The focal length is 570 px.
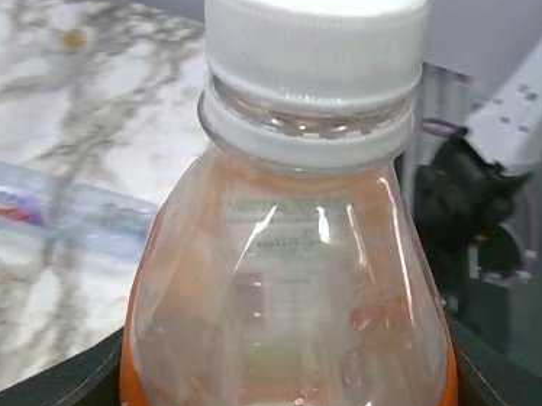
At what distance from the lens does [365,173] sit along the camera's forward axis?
0.256 feet

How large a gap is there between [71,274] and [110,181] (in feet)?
0.371

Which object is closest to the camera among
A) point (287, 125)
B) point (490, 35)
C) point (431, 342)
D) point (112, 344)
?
point (287, 125)

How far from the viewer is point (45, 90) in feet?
2.146

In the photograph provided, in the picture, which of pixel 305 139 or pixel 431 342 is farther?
pixel 431 342

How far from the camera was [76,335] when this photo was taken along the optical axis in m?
0.485

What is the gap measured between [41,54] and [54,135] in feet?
0.427

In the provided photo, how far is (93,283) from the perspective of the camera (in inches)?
20.41

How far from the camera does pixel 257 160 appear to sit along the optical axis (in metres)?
0.075

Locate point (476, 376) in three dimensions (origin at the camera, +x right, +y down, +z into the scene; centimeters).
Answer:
(3.4, 2.9, 9.1)

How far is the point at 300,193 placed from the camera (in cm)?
7.8

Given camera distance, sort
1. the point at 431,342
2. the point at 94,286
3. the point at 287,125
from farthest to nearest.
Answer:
1. the point at 94,286
2. the point at 431,342
3. the point at 287,125

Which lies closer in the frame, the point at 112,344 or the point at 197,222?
the point at 197,222

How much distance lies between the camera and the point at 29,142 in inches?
23.79

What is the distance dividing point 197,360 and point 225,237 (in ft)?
0.062

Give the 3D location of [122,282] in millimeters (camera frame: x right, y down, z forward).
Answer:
(-134, 72, 524)

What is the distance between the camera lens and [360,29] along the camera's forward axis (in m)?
0.065

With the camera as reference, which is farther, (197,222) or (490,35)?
(490,35)

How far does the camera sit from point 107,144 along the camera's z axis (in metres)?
0.623

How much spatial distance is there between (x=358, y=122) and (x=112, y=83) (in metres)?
0.653

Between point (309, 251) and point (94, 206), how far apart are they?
518 millimetres

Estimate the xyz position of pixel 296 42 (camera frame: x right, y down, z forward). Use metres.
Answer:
(0.003, -0.018, 0.065)

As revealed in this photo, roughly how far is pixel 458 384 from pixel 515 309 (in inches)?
21.10
